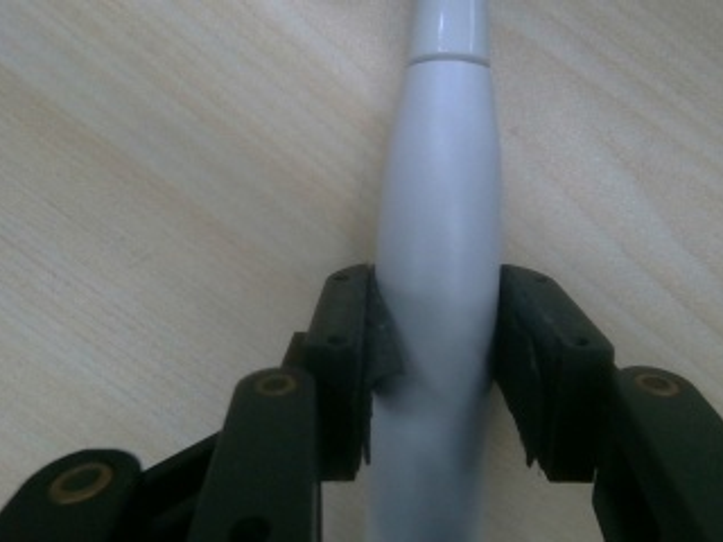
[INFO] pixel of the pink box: Can't see any pink box.
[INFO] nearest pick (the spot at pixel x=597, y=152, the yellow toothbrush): Not visible.
[INFO] the white electric toothbrush camera distance: 0.08 m.
